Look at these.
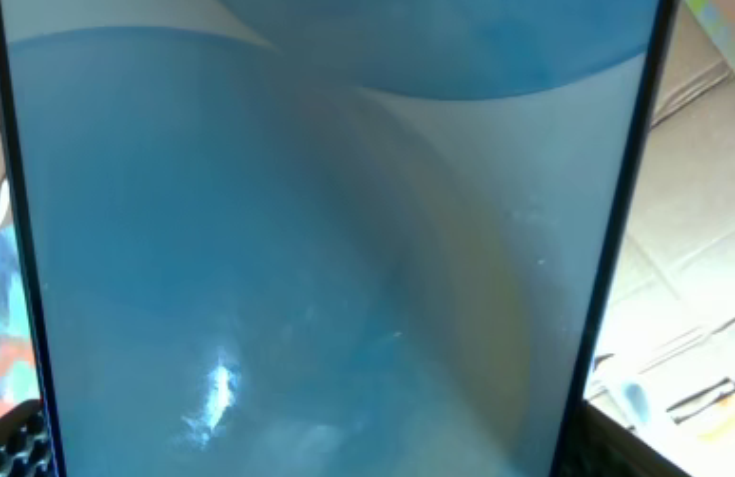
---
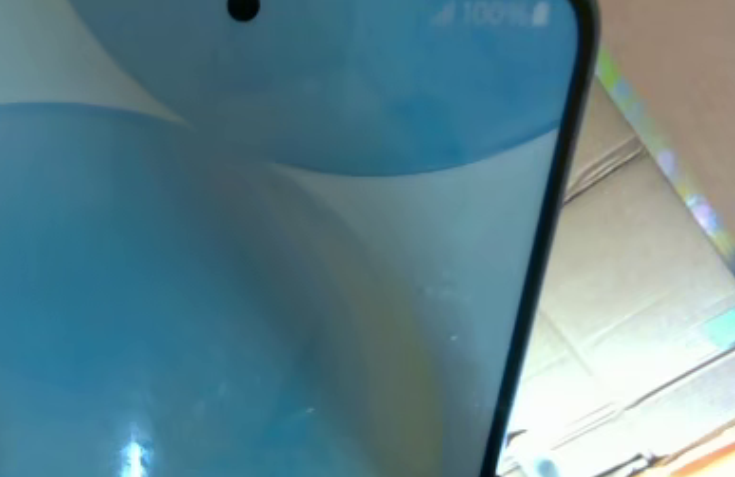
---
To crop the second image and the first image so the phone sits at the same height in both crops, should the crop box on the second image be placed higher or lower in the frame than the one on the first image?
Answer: lower
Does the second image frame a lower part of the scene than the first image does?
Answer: no
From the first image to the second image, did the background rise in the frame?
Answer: no
